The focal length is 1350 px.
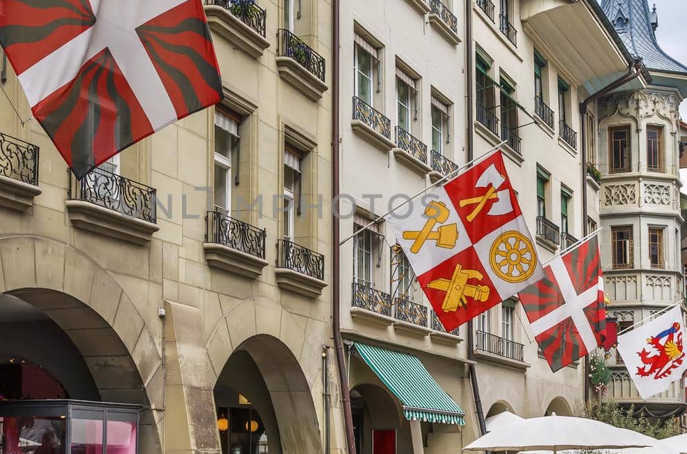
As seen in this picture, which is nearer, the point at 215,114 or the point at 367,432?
the point at 215,114

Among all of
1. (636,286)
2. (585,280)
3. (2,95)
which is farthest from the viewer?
(636,286)

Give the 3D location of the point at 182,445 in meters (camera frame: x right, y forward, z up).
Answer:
(-2.01, 16.83, -2.73)

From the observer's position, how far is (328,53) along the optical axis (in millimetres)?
23060

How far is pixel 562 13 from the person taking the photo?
36.1m

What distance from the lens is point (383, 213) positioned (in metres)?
25.3

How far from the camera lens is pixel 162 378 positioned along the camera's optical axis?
1702cm

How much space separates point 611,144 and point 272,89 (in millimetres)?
28514

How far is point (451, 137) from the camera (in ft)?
97.6

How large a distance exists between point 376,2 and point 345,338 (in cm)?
654

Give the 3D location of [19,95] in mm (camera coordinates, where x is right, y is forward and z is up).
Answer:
(-3574, 14765, 1456)

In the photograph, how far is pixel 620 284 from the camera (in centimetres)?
4637

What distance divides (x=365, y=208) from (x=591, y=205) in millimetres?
21055

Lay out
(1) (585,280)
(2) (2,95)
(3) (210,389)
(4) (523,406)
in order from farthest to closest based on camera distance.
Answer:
(4) (523,406)
(1) (585,280)
(3) (210,389)
(2) (2,95)

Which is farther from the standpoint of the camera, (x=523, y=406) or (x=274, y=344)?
(x=523, y=406)

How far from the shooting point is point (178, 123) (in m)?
18.0

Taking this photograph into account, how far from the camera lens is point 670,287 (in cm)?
4655

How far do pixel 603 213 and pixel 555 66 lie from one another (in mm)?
8487

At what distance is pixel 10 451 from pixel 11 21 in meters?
6.11

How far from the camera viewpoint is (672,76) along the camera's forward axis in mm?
48192

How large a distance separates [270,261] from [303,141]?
2417mm

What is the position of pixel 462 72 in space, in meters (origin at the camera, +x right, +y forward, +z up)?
(2.66, 30.45, 3.48)

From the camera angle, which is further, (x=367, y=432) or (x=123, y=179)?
(x=367, y=432)
